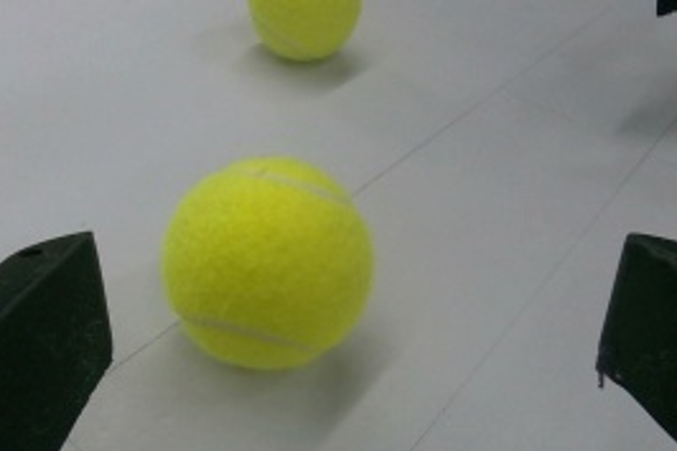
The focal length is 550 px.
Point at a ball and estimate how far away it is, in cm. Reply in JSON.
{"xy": [268, 263], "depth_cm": 14.7}
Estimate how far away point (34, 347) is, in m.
0.074
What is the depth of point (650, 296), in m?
0.084
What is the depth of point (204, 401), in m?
0.178
